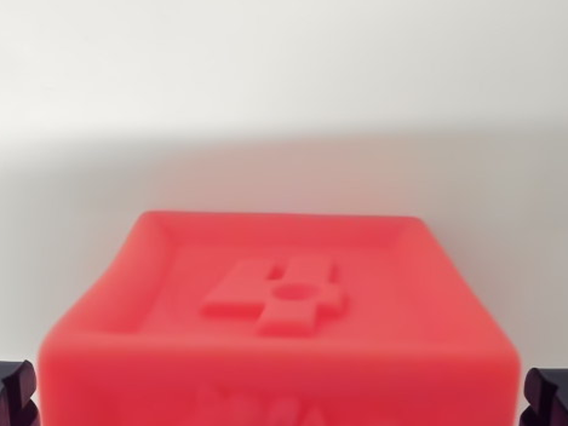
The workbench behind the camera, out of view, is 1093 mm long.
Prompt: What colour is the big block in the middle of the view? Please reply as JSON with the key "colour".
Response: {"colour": "red"}

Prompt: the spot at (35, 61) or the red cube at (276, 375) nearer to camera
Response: The red cube at (276, 375).

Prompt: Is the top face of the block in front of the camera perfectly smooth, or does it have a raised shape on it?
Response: It has a raised shape

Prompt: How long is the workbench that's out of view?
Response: 1093 mm

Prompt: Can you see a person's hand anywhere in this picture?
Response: No, none visible

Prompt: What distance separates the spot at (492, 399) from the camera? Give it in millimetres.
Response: Roughly 72 mm.

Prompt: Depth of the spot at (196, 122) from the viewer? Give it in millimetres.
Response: Roughly 112 mm.

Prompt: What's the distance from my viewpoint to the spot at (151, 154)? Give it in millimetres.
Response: Roughly 114 mm.

